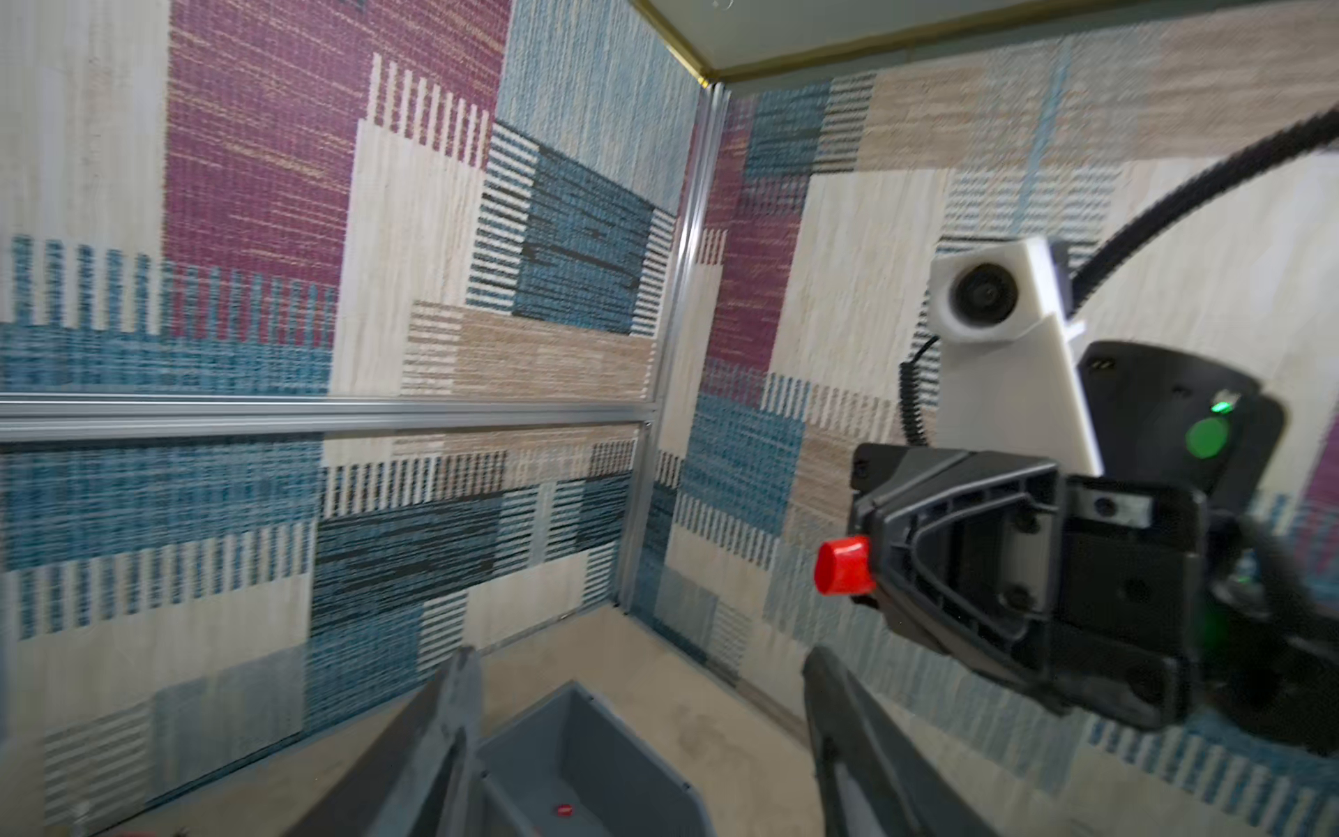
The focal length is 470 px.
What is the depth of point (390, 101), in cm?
48.3
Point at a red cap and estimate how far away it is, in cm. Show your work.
Location: (844, 577)
Opposite edges: (838, 539), (847, 595)
Apparent span = √((847 - 838)² + (595 - 539)²) = 57 px
Physical span ≈ 1.4 cm
Distance = focal length · physical span / apparent span = 470 · 1.4 / 57 = 11.5 cm
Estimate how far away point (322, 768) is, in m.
0.526
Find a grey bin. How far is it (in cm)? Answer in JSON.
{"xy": [565, 757], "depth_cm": 56.8}
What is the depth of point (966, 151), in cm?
60.8
